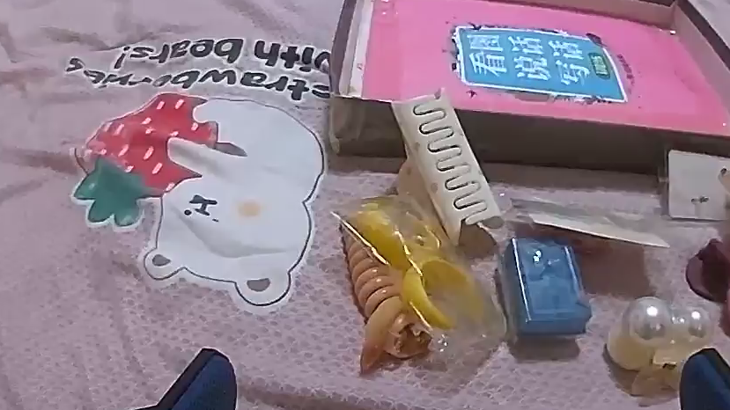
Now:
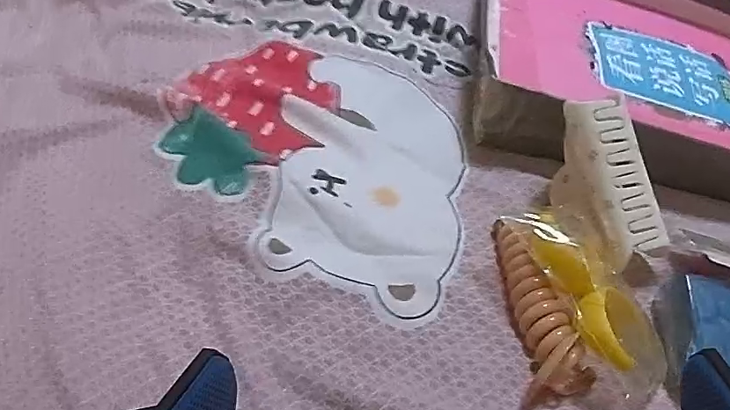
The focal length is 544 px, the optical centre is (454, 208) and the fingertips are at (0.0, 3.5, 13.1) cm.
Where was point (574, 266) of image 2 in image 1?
[394, 244]
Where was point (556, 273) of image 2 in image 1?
[381, 252]
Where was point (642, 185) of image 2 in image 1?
[466, 165]
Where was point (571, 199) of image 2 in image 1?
[413, 188]
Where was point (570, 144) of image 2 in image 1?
[406, 140]
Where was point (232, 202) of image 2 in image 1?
[128, 231]
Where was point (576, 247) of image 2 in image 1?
[401, 228]
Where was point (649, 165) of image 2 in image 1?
[481, 147]
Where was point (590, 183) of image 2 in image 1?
[419, 171]
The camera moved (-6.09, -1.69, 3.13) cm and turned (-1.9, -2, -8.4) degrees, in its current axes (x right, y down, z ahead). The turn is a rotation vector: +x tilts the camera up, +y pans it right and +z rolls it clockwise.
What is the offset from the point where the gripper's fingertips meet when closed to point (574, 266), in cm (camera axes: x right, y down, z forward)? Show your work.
Same point in image 1: (394, 244)
Lens distortion: small
Without the rotation = (394, 244) rotated by (1.9, 2, 8.4) degrees = (410, 218)
Disparity in x = 410 - 574 = -164 px
Pixels from centre = 410 - 454 = -44 px
Depth = (focal length * move right - pixels from centre * move ahead) / disparity = (544 * (-6.09) - (-44) * 3.13) / (-164) = (-3312.96 - (-137.72)) / (-164) = -3175.24 / (-164) = 19.4 cm
Right of the camera = (x - centre x) * depth / focal length = (574 - 454) * 19.4 / 544 = 4.3 cm
Down from the camera = (y - centre y) * depth / focal length = (266 - 208) * 19.4 / 544 = 2.1 cm
From the fingertips = (right, down, depth) - fingertips = (4.3, 2.1, 19.4) - (0.0, 3.5, 13.1) = (4.3, -1.4, 6.3) cm
Between the fingers? no
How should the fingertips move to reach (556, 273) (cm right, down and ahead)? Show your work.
Same point in image 1: (381, 252)
Lens distortion: small
Without the rotation = (381, 252) rotated by (1.9, 2, 8.4) degrees = (396, 224)
Disparity in x = 396 - 556 = -160 px
Pixels from centre = 396 - 454 = -58 px
Depth = (focal length * move right - pixels from centre * move ahead) / disparity = (544 * (-6.09) - (-58) * 3.13) / (-160) = (-3312.96 - (-181.54)) / (-160) = -3131.42 / (-160) = 19.6 cm
Right of the camera = (x - centre x) * depth / focal length = (556 - 454) * 19.6 / 544 = 3.7 cm
Down from the camera = (y - centre y) * depth / focal length = (273 - 208) * 19.6 / 544 = 2.3 cm
From the fingertips = (right, down, depth) - fingertips = (3.7, 2.3, 19.6) - (0.0, 3.5, 13.1) = (3.7, -1.2, 6.5) cm
Between the fingers? no
